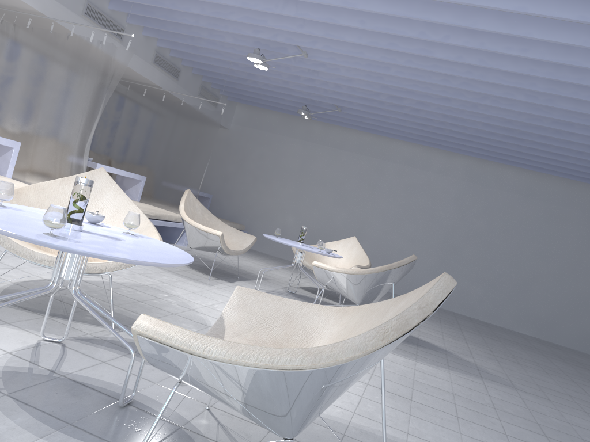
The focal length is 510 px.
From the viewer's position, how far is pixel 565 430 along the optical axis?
3085mm

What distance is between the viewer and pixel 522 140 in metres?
6.50

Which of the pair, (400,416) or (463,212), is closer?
(400,416)

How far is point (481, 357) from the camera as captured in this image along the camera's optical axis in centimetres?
481

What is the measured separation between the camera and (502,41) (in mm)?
3957

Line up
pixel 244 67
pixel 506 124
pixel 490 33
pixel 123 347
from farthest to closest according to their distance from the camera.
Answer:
pixel 244 67 > pixel 506 124 > pixel 490 33 > pixel 123 347

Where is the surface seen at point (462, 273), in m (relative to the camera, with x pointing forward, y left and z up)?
(8.34, -2.73, -0.85)

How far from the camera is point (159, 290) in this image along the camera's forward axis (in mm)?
3731

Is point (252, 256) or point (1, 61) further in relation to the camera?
point (252, 256)

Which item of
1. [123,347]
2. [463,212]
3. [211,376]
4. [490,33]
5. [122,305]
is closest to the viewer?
[211,376]

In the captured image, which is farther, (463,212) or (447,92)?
(463,212)

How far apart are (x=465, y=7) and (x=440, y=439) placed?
2.95 metres

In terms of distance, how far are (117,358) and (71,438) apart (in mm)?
717

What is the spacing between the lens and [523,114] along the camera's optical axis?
218 inches

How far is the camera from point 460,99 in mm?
5376

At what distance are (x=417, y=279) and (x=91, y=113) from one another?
5.80 meters

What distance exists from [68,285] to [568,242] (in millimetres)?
7936

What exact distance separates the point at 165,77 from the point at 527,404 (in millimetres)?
5940

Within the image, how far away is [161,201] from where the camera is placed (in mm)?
6905

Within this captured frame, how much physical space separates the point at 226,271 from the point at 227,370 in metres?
4.51

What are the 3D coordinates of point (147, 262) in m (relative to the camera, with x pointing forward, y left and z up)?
(1.58, 0.46, -0.13)

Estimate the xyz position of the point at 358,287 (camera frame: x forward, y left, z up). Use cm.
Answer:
(428, -53, -56)

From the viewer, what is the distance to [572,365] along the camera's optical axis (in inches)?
238
